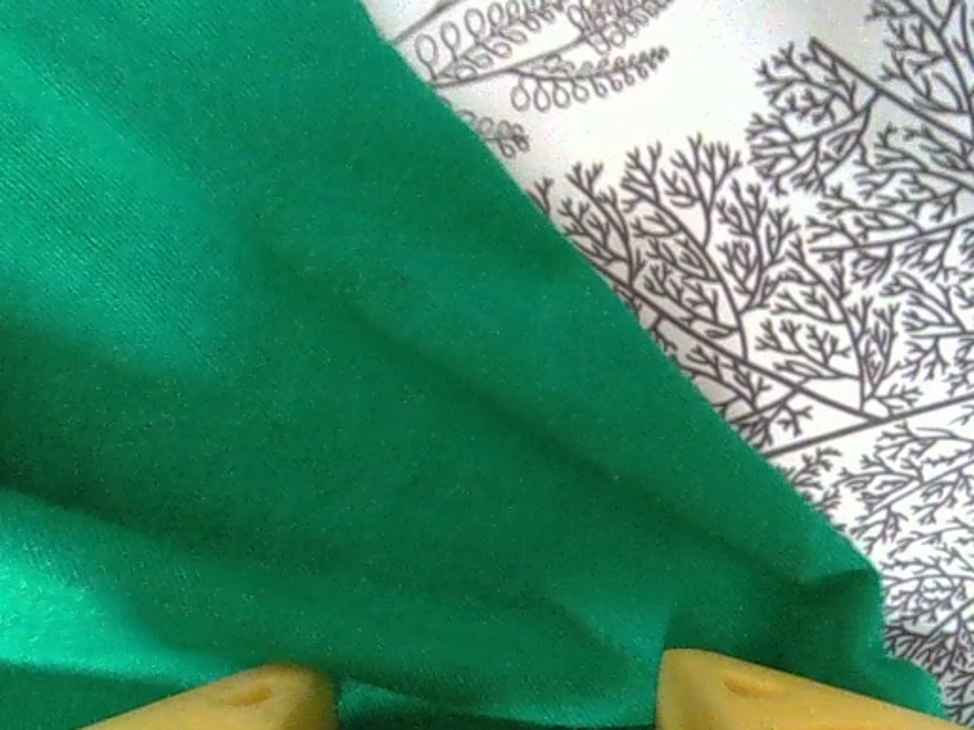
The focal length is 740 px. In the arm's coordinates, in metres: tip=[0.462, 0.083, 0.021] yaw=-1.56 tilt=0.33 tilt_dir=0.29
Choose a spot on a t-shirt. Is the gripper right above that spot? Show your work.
T-shirt: pixel (258, 330)
Going straight down, the gripper lands at: (497, 687)
Gap right in the picture ≈ -0.028 m
Gap up in the picture ≈ 0.045 m
Picture right, in the arm's axes = (cos(yaw), sin(yaw)) = (cos(-1.56), sin(-1.56)) = (0.011, -1.000)
Picture up, in the arm's axes = (-sin(yaw), cos(yaw)) = (1.000, 0.011)
Move = gap right * picture right + gap up * picture up = -0.028 * (0.011, -1.000) + 0.045 * (1.000, 0.011) = (0.045, 0.028) m
Target = tip + move = (0.462, 0.083) + (0.045, 0.028) = (0.507, 0.111) m
Length of the move = sqrt(0.045^2 + 0.028^2) = 0.053 m
Lined up (within 0.02 m)? 0.053 >= 0.02, so no
